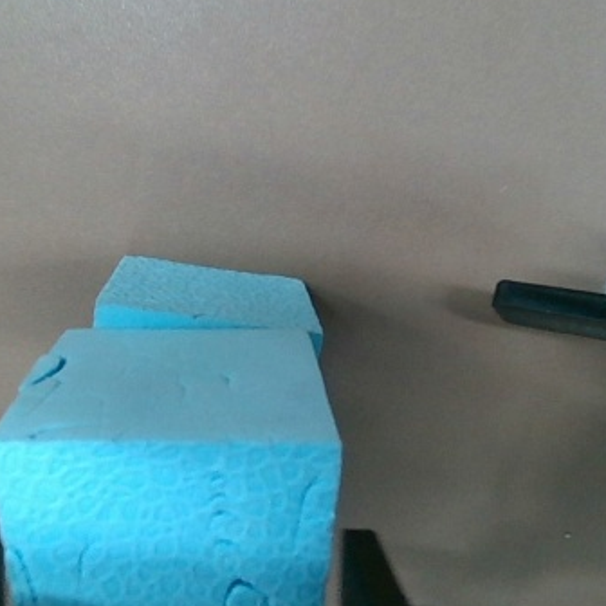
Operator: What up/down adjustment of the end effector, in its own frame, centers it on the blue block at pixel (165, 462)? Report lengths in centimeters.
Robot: Around 3.8 centimetres up, I think.
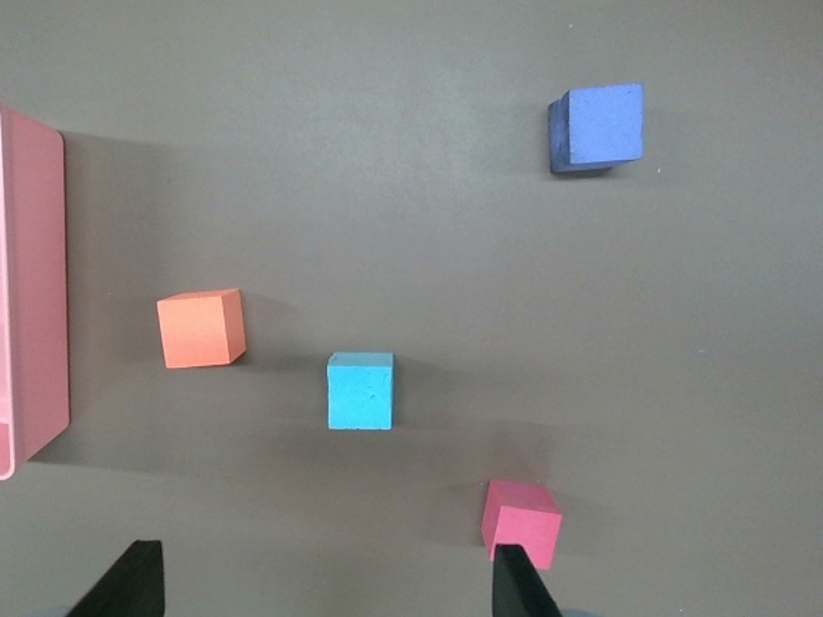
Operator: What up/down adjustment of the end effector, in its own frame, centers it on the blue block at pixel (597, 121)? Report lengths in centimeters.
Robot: Around 21.8 centimetres up, I think.
